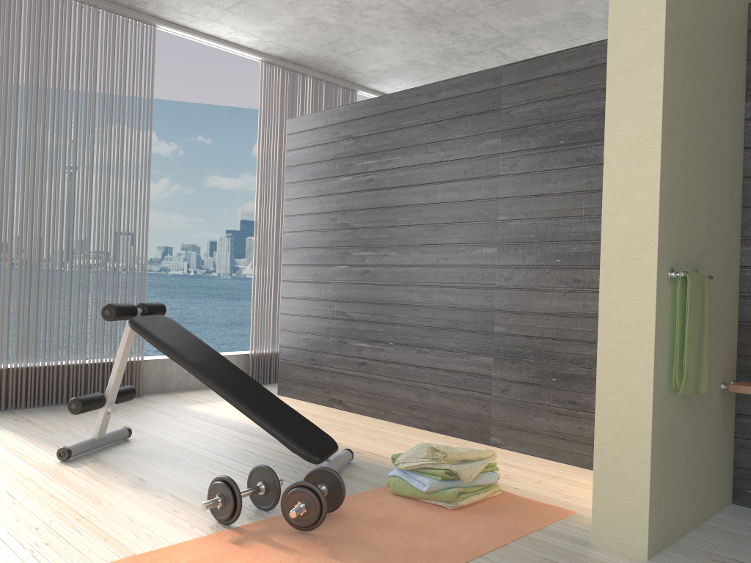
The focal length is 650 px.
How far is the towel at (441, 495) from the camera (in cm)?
278.1
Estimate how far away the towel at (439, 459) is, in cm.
280.2
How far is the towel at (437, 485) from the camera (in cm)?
280.6
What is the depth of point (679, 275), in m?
2.283
